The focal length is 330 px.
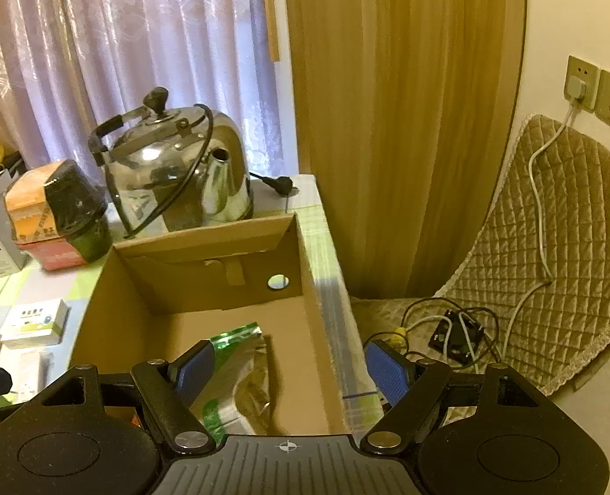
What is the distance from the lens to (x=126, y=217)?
0.453m

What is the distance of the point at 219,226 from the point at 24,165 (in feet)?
5.434

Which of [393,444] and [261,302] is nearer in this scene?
[393,444]

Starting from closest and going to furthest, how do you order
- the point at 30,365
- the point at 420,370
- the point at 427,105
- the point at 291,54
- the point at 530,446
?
the point at 530,446 < the point at 420,370 < the point at 30,365 < the point at 291,54 < the point at 427,105

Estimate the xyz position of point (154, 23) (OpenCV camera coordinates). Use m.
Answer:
(-0.600, -0.942, 1.027)

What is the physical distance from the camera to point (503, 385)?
0.074 metres

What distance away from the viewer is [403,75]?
1.778 ft

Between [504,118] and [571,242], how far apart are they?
334 mm

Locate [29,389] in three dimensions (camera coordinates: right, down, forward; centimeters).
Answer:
(-36.1, 18.2, 28.9)

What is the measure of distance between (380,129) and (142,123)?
436 mm

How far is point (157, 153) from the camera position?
0.378 meters

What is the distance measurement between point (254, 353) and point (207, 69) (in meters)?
1.290

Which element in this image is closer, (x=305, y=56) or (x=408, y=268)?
(x=305, y=56)

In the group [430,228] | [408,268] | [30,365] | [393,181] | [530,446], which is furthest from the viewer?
[408,268]

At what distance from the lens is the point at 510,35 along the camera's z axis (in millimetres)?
479

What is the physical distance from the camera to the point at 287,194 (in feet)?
1.964

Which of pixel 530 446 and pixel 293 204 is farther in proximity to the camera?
pixel 293 204

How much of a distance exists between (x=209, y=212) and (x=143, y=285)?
133 millimetres

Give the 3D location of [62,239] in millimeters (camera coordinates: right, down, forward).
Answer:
(-383, -18, 420)

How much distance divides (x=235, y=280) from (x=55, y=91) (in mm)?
1424

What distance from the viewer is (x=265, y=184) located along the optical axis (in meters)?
0.630

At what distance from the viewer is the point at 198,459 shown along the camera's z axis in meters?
0.047

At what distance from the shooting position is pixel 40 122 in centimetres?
111.4
